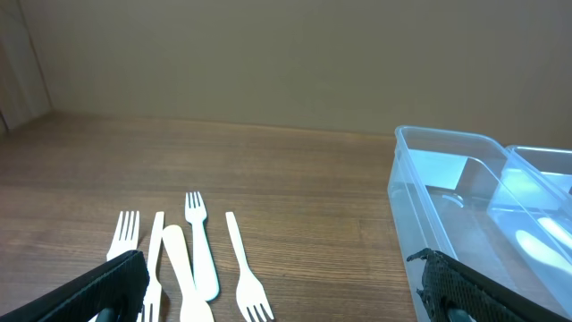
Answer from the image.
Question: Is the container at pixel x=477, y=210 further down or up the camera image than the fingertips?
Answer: up

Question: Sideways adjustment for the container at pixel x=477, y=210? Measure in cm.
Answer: 27.1 right

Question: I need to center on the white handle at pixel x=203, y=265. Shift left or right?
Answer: left

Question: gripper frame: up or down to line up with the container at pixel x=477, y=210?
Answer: down

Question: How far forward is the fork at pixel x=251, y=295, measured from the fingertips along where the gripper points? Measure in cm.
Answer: 11.6

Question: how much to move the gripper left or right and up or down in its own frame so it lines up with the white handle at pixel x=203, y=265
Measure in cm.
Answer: 8.4 left; 15.0 down

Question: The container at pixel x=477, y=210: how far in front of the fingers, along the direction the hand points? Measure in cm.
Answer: 26.6

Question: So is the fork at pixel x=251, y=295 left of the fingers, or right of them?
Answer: left

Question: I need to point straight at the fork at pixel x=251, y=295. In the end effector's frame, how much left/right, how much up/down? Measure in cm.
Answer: 3.2 left; 15.8 down

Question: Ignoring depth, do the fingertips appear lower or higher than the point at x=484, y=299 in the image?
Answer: higher

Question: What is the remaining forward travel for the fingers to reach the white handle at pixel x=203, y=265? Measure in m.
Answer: 0.146

